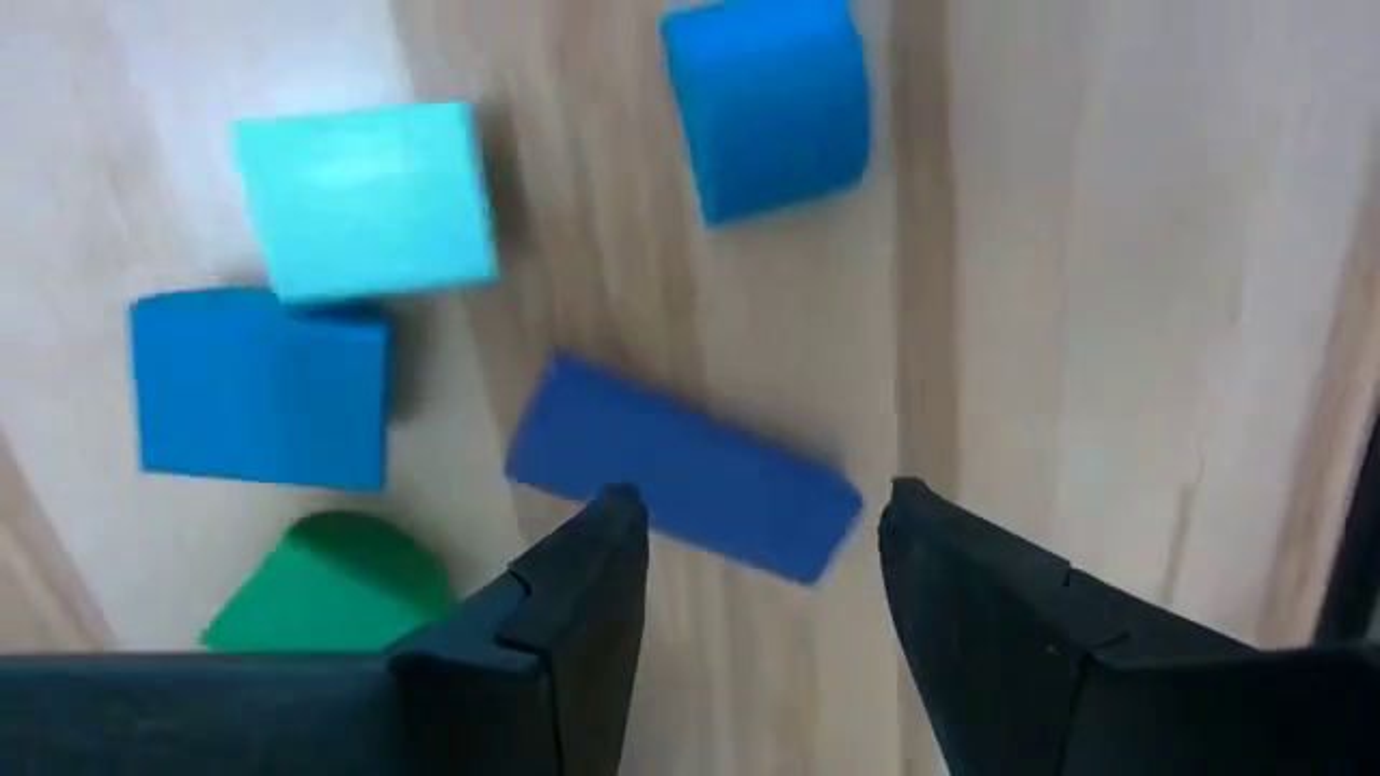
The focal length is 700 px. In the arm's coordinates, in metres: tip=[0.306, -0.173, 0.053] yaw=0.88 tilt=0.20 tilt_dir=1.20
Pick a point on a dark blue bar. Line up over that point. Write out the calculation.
Dark blue bar: pixel (678, 468)
Going straight down, the gripper lands at: (710, 433)
Error right in the picture: about -0.007 m
Error up in the picture: about -0.007 m
Picture right, in the arm's axes = (cos(yaw), sin(yaw)) = (cos(0.88), sin(0.88)) = (0.637, 0.771)
Picture up, in the arm's axes = (-sin(yaw), cos(yaw)) = (-0.771, 0.637)
Move = error right * picture right + error up * picture up = -0.007 * (0.637, 0.771) + (-0.007) * (-0.771, 0.637) = (0.001, -0.010) m
Target = tip + move = (0.306, -0.173) + (0.001, -0.010) = (0.307, -0.183) m
Distance to move = sqrt(0.001^2 + (-0.010)^2) = 0.010 m
Lined up before moving (within 0.02 m)? 0.010 < 0.02, so yes
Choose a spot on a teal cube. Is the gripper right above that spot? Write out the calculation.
Teal cube: pixel (363, 199)
Going straight down, the gripper lands at: (710, 433)
Error right in the picture: about -0.059 m
Error up in the picture: about 0.048 m
Picture right, in the arm's axes = (cos(yaw), sin(yaw)) = (cos(0.88), sin(0.88)) = (0.637, 0.771)
Picture up, in the arm's axes = (-sin(yaw), cos(yaw)) = (-0.771, 0.637)
Move = error right * picture right + error up * picture up = -0.059 * (0.637, 0.771) + 0.048 * (-0.771, 0.637) = (-0.075, -0.015) m
Target = tip + move = (0.306, -0.173) + (-0.075, -0.015) = (0.231, -0.188) m
Distance to move = sqrt((-0.075)^2 + (-0.015)^2) = 0.076 m
Lined up (within 0.02 m)? 0.076 >= 0.02, so no
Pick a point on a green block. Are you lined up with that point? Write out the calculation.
Green block: pixel (326, 587)
Going straight down, the gripper lands at: (710, 433)
Error right in the picture: about -0.077 m
Error up in the picture: about -0.022 m
Picture right, in the arm's axes = (cos(yaw), sin(yaw)) = (cos(0.88), sin(0.88)) = (0.637, 0.771)
Picture up, in the arm's axes = (-sin(yaw), cos(yaw)) = (-0.771, 0.637)
Move = error right * picture right + error up * picture up = -0.077 * (0.637, 0.771) + (-0.022) * (-0.771, 0.637) = (-0.032, -0.073) m
Target = tip + move = (0.306, -0.173) + (-0.032, -0.073) = (0.274, -0.246) m
Distance to move = sqrt((-0.032)^2 + (-0.073)^2) = 0.080 m
Lined up (within 0.02 m)? 0.080 >= 0.02, so no
